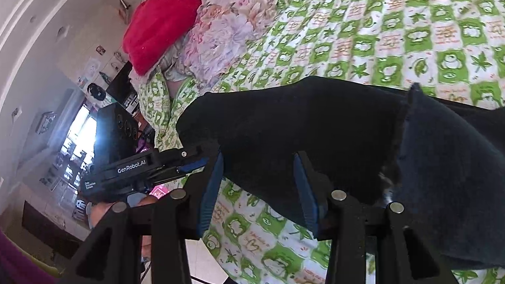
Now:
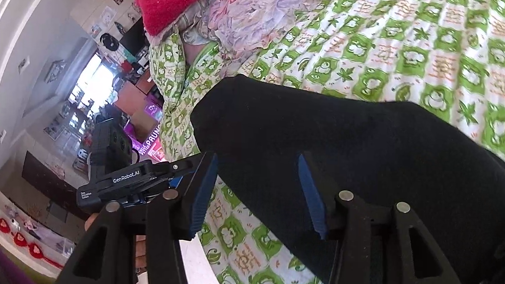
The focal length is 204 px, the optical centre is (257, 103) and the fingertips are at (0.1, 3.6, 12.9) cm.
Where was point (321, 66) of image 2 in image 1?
[262, 75]
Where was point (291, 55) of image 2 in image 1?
[244, 73]
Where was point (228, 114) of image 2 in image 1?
[200, 119]
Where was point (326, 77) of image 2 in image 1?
[265, 81]
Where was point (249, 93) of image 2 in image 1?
[216, 102]
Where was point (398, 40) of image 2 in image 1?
[312, 42]
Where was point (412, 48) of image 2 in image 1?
[321, 44]
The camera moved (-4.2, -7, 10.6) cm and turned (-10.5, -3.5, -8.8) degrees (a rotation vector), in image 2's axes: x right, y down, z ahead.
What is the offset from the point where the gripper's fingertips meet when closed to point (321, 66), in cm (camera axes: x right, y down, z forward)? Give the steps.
Same point in image 1: (262, 75)
Lens distortion: small
With the camera's turn undone = (262, 75) rotated by (10.5, 3.5, 8.8) degrees = (282, 38)
Disparity in x = 282 − 321 = -39 px
Pixels from centre = 282 − 257 = 25 px
Depth = (focal length × move right − pixels from centre × move ahead) ÷ disparity = (204 × (-4.2) − 25 × 10.6) ÷ (-39) = (-856.8 − 265) ÷ (-39) = -1121.8 ÷ (-39) = 28.8 cm
Right of the camera ≈ 9.4 cm
Down from the camera ≈ -5.5 cm
From the fingertips = (right, down, depth) − fingertips = (9.4, -5.5, 28.8) − (0.1, 3.6, 12.9) = (9.3, -9.1, 15.9) cm
Between the fingers? no
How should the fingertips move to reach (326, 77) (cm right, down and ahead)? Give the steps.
Same point in image 1: (265, 81)
Lens distortion: too large to triangulate
Depth by eye ≈ 25.9 cm
Right of the camera ≈ 9.2 cm
Down from the camera ≈ -3.5 cm
From the fingertips = (right, down, depth) − fingertips = (9.2, -3.5, 25.9) − (0.1, 3.6, 12.9) = (9.1, -7.1, 13.0) cm
Between the fingers? no
